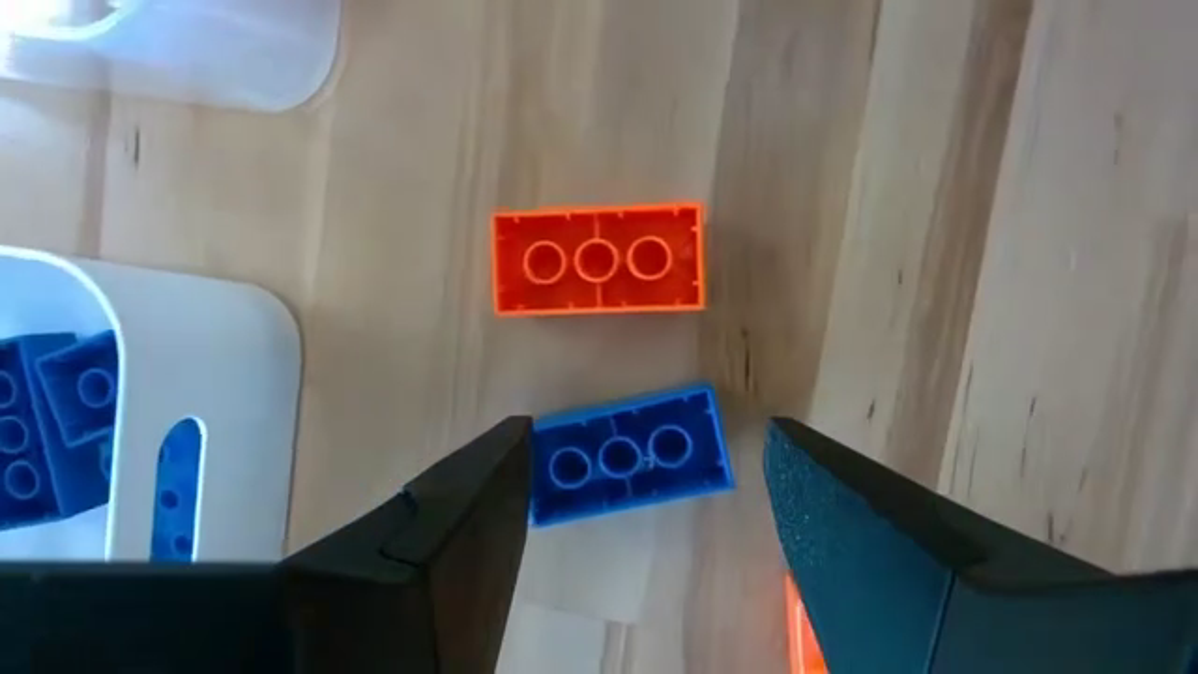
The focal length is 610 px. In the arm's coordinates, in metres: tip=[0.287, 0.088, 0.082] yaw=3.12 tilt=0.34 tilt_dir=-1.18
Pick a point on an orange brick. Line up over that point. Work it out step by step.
Orange brick: at (598, 261)
Where the gripper would land: (672, 396)
Offset right in the picture ~ -0.023 m
Offset up in the picture ~ 0.042 m
Picture right, in the arm's axes = (cos(yaw), sin(yaw)) = (cos(3.12), sin(3.12)) = (-1.000, 0.022)
Picture up, in the arm's axes = (-sin(yaw), cos(yaw)) = (-0.022, -1.000)
Move = offset right * picture right + offset up * picture up = -0.023 * (-1.000, 0.022) + 0.042 * (-0.022, -1.000) = (0.022, -0.043) m
Goal = tip + move = (0.287, 0.088) + (0.022, -0.043) = (0.309, 0.045) m
Distance to move = sqrt(0.022**2 + (-0.043)**2) = 0.048 m
Lined up before moving (within 0.02 m)? 0.048 >= 0.02, so no
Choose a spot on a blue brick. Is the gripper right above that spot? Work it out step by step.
Blue brick: at (628, 455)
Where the gripper would land: (672, 396)
Offset right in the picture ~ -0.014 m
Offset up in the picture ~ -0.019 m
Picture right, in the arm's axes = (cos(yaw), sin(yaw)) = (cos(3.12), sin(3.12)) = (-1.000, 0.022)
Picture up, in the arm's axes = (-sin(yaw), cos(yaw)) = (-0.022, -1.000)
Move = offset right * picture right + offset up * picture up = -0.014 * (-1.000, 0.022) + (-0.019) * (-0.022, -1.000) = (0.014, 0.019) m
Goal = tip + move = (0.287, 0.088) + (0.014, 0.019) = (0.301, 0.107) m
Distance to move = sqrt(0.014**2 + 0.019**2) = 0.024 m
Lined up (within 0.02 m)? 0.024 >= 0.02, so no
